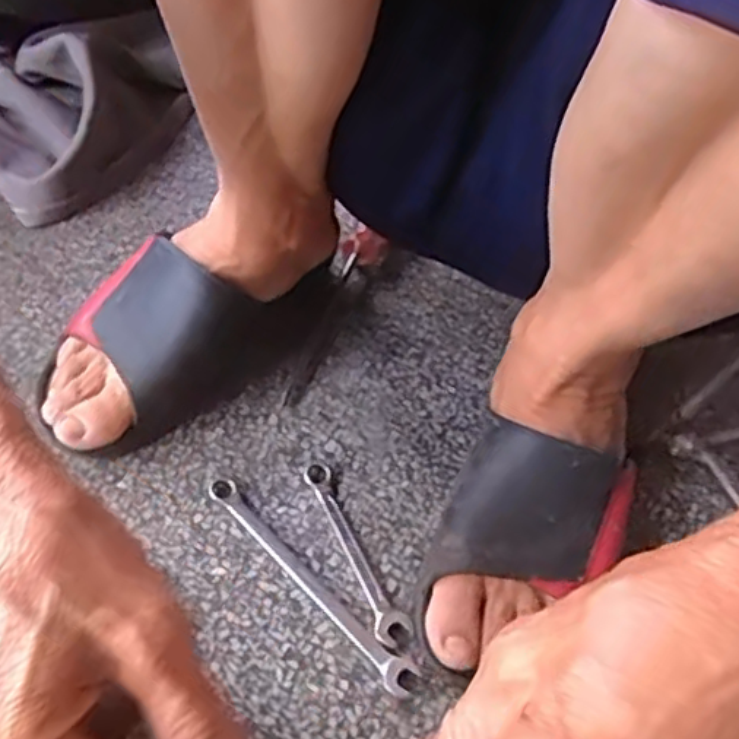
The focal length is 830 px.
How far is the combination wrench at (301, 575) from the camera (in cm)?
44.3
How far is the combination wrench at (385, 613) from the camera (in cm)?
45.6
